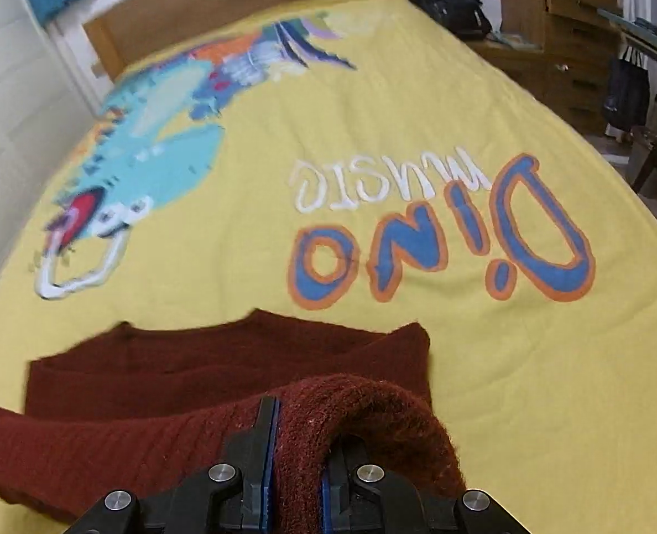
Question: Depth to the point at (441, 134), please.
Answer: The camera is 20.5 in from the point at (441, 134).

Question: I want to know how far the point at (426, 192) is from the camera.
Answer: Its depth is about 16.8 in.

Question: Estimate, in the real 3D scene, the distance from the point at (76, 115) to the point at (426, 192).
Answer: About 72.4 in apart.

Question: For this image, determine the depth of the point at (76, 115).
Answer: Maybe 51.8 in.

